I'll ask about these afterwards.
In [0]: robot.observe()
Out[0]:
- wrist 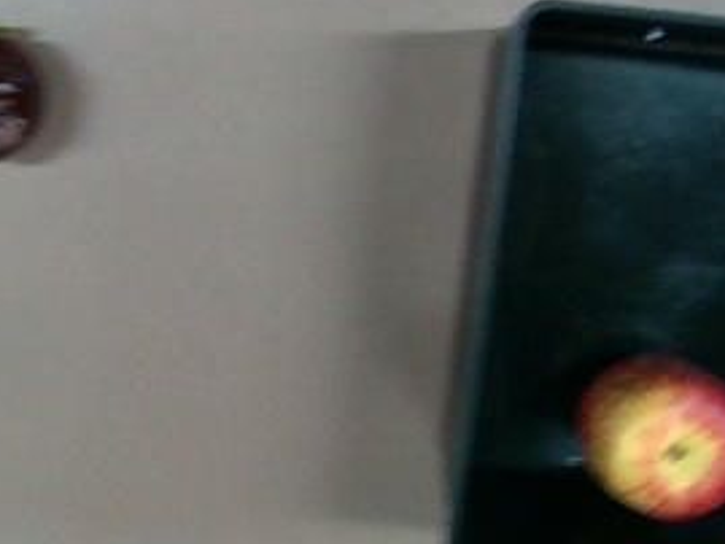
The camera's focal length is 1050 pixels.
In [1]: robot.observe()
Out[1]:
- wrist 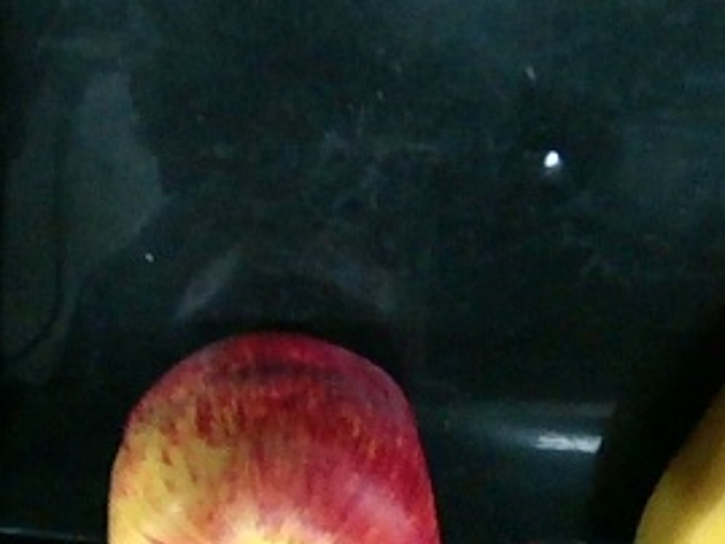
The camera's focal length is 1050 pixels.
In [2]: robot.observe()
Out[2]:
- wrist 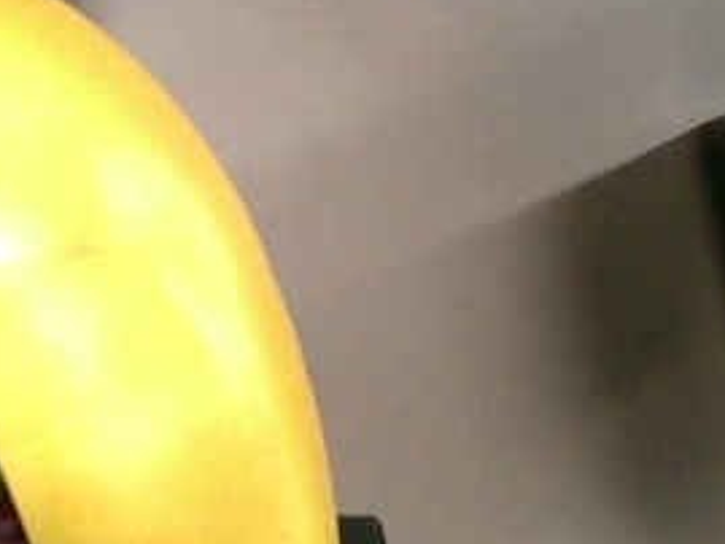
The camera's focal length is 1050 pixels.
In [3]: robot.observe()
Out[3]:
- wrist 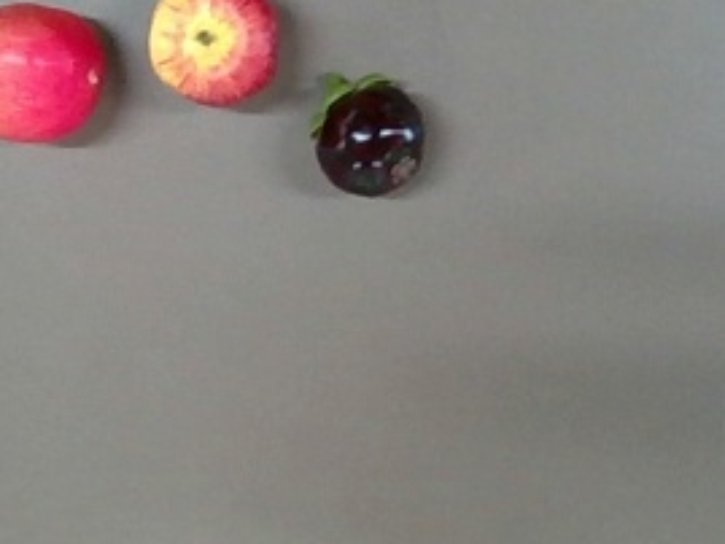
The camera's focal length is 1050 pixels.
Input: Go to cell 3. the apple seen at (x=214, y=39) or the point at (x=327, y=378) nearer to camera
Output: The apple seen at (x=214, y=39)
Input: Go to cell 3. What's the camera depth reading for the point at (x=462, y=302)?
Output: 613mm
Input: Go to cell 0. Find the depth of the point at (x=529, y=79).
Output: 507mm
